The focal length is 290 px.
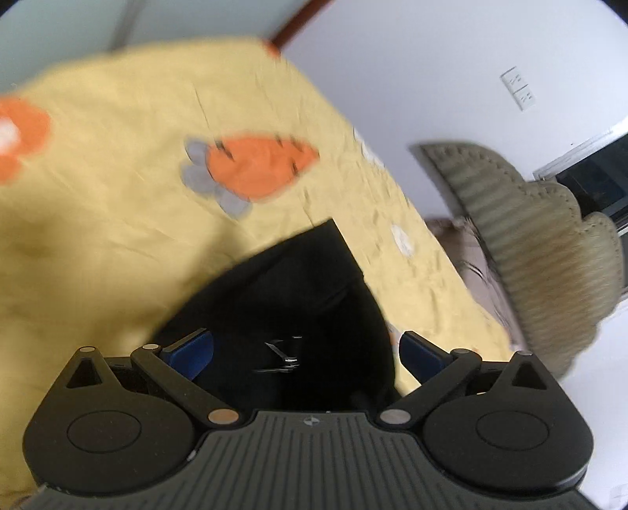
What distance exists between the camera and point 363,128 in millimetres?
1168

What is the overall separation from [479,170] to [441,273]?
2.486 ft

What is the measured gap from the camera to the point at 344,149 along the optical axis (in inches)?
19.17

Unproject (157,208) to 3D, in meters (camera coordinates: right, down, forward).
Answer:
(-0.123, -0.044, 0.209)

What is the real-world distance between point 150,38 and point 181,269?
0.676 m

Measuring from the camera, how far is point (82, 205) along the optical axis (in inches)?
6.29

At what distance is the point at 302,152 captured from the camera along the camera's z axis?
0.385 m

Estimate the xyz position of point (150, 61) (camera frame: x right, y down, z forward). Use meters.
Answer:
(-0.189, -0.240, 0.245)

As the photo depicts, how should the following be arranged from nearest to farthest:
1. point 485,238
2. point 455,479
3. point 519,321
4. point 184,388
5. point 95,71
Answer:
point 455,479 → point 184,388 → point 95,71 → point 485,238 → point 519,321

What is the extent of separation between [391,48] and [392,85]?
0.166m

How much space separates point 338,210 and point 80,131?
1.058 feet

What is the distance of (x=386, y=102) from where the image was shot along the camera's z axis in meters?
1.061

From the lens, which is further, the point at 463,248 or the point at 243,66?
the point at 463,248

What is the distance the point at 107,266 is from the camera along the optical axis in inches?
6.48

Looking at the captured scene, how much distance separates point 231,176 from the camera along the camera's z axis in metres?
0.278

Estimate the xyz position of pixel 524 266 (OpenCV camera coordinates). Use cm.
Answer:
(108.3, 1.2, 119.9)

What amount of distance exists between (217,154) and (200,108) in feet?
0.229

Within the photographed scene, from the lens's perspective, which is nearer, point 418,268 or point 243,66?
point 243,66

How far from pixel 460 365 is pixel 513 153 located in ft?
4.309

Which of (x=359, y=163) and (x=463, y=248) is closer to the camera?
(x=359, y=163)

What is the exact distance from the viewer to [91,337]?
14.1 centimetres

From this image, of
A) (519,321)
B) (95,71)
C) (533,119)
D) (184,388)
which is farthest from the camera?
(519,321)

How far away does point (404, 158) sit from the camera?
3.875ft
